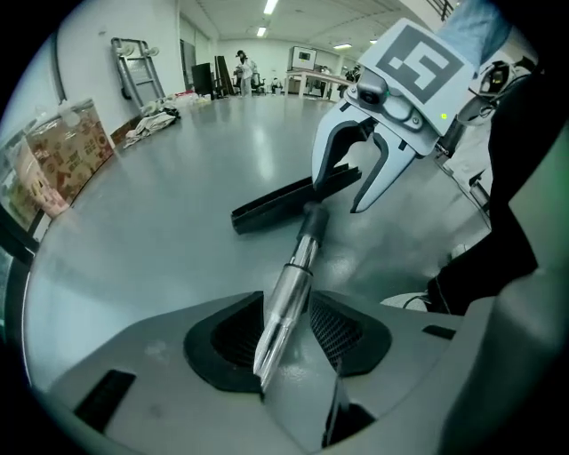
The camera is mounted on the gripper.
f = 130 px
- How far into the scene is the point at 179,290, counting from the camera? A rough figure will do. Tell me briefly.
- Close to 14 cm.
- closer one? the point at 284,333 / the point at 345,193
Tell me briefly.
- Should be the point at 284,333.
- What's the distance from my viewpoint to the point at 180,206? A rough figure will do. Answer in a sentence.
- I'd say 22 cm.
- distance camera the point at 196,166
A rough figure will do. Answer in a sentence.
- The camera is 30 cm from the point at 196,166.
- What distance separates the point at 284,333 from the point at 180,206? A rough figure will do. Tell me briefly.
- Best guess: 28 cm.
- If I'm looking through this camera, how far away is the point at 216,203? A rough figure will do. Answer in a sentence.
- Its depth is about 23 cm.
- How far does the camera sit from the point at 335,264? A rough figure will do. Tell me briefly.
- Roughly 19 cm from the viewpoint.
